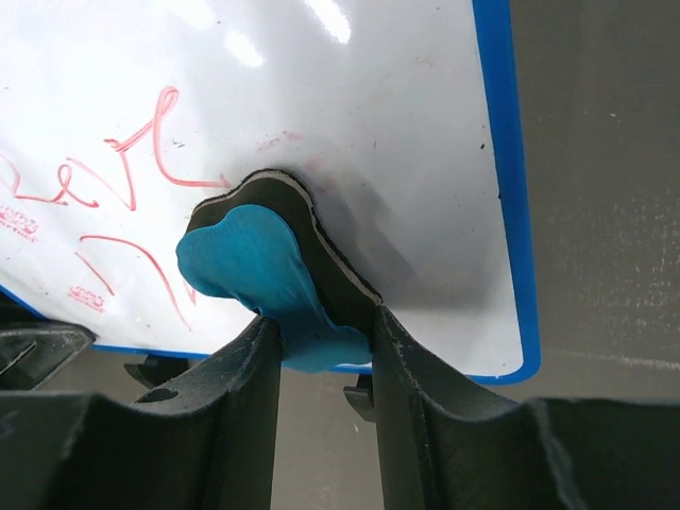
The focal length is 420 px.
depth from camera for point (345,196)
about 11.5 centimetres

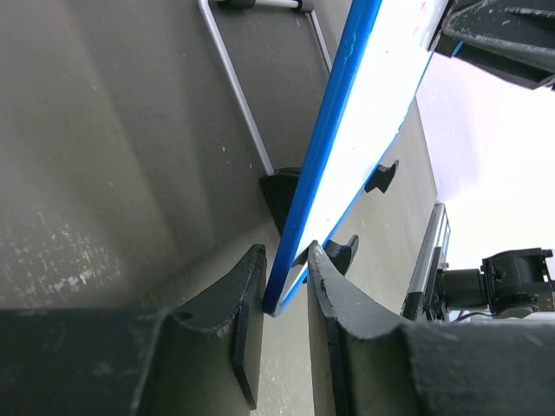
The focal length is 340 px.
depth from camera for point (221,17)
about 18.4 centimetres

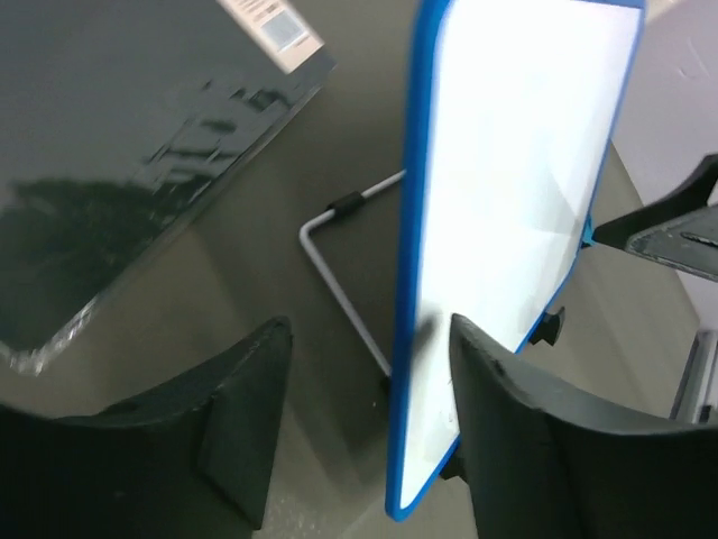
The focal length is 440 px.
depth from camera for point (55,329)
about 15.8 centimetres

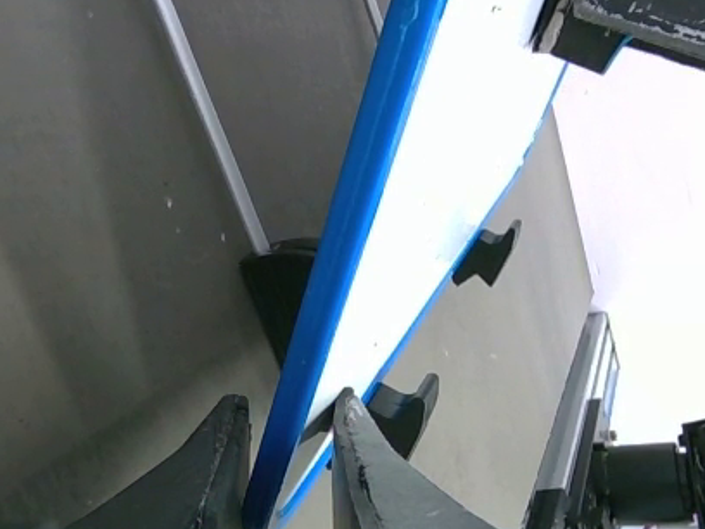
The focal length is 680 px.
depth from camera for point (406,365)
about 27.7 centimetres

